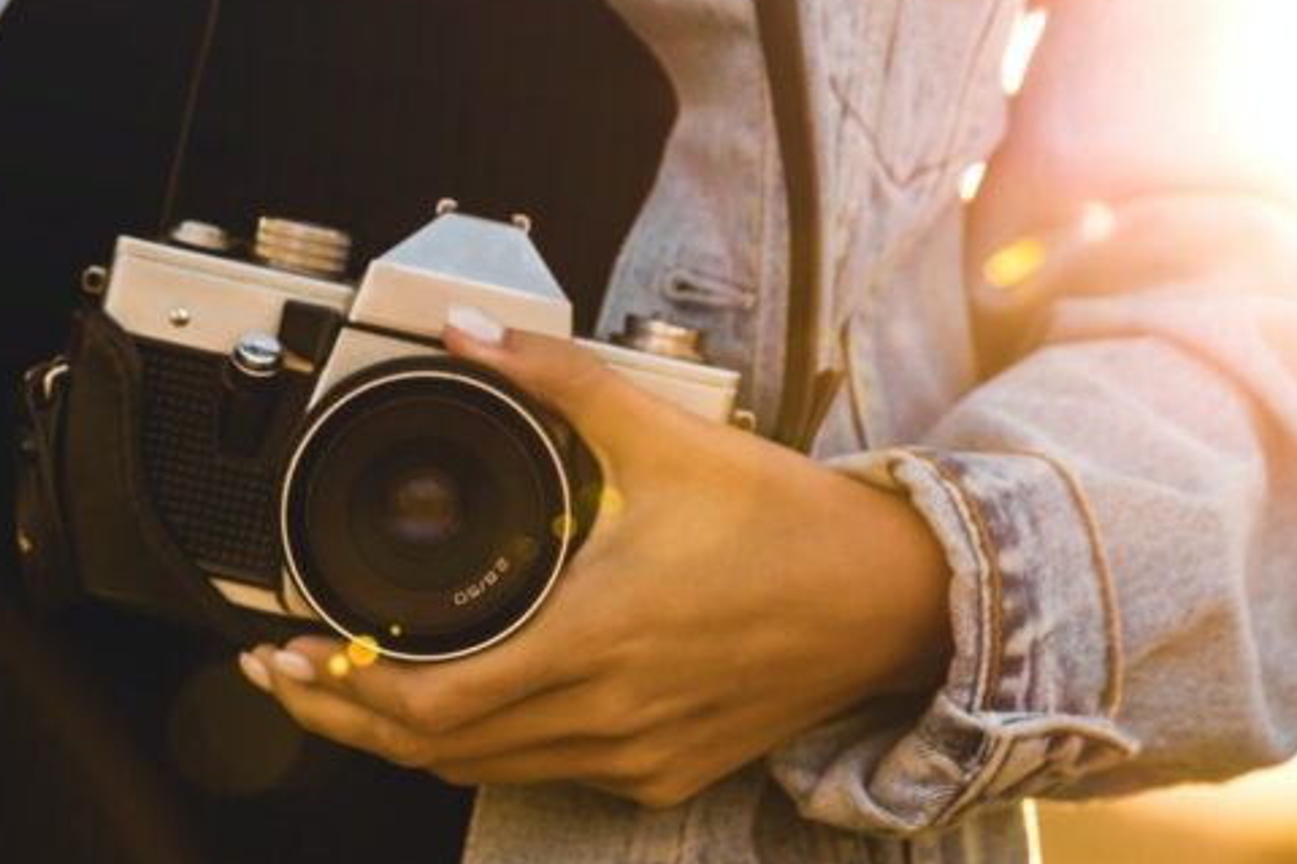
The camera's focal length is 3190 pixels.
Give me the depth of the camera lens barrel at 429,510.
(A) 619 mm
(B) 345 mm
(A) 619 mm
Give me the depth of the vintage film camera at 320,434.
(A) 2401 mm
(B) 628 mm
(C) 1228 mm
(B) 628 mm
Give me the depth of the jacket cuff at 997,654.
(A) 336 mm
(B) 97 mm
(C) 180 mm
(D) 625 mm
(D) 625 mm
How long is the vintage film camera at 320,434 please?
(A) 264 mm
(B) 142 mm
(B) 142 mm
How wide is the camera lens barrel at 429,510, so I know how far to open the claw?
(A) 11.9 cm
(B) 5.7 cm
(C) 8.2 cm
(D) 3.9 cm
(B) 5.7 cm
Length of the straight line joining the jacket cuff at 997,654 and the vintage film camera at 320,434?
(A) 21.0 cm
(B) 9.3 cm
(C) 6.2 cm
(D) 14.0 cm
(D) 14.0 cm
